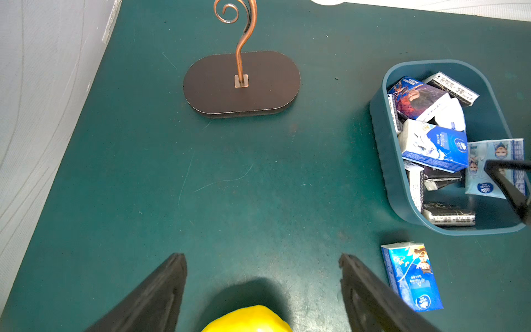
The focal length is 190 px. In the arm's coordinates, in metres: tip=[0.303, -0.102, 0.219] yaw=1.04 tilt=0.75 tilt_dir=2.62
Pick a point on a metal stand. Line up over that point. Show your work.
Metal stand: at (222, 93)
Where the gripper would land: (264, 234)
Offset right in the image ≈ -0.075 m
Offset up in the image ≈ 0.226 m
Image right, in the arm's axes = (cos(yaw), sin(yaw)) = (cos(1.04), sin(1.04)) = (0.506, 0.862)
Image up, in the arm's axes = (-sin(yaw), cos(yaw)) = (-0.862, 0.506)
Move = offset right × image right + offset up × image up = -0.075 × (0.506, 0.862) + 0.226 × (-0.862, 0.506) = (-0.233, 0.050) m
New position = tip + move = (0.303, -0.102) + (-0.233, 0.050) = (0.070, -0.052) m
Length of the move = √((-0.233)² + 0.050²) = 0.238 m
Lined up already (within 0.02 m)? 0.238 ≥ 0.02, so no
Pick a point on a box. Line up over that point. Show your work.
Box: at (408, 264)
Where the gripper would land: (264, 234)
Offset right in the image ≈ 0.196 m
Offset up in the image ≈ -0.035 m
Image right, in the arm's axes = (cos(yaw), sin(yaw)) = (cos(1.04), sin(1.04)) = (0.506, 0.862)
Image up, in the arm's axes = (-sin(yaw), cos(yaw)) = (-0.862, 0.506)
Move = offset right × image right + offset up × image up = 0.196 × (0.506, 0.862) + (-0.035) × (-0.862, 0.506) = (0.129, 0.151) m
New position = tip + move = (0.303, -0.102) + (0.129, 0.151) = (0.432, 0.049) m
Length of the move = √(0.129² + 0.151²) = 0.199 m
Lined up already (within 0.02 m)? 0.199 ≥ 0.02, so no
